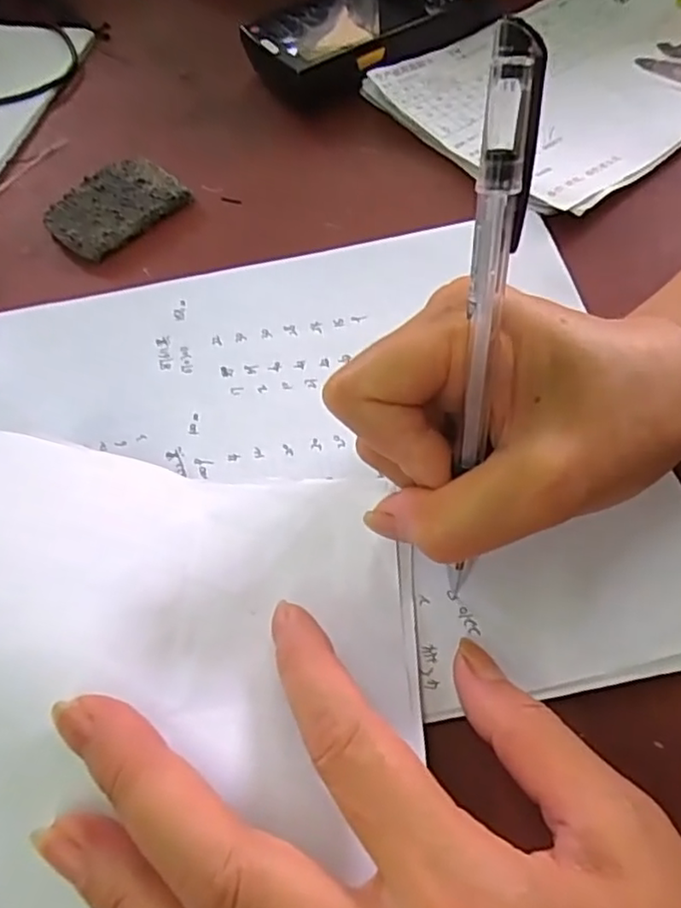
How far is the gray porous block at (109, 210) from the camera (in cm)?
33.6
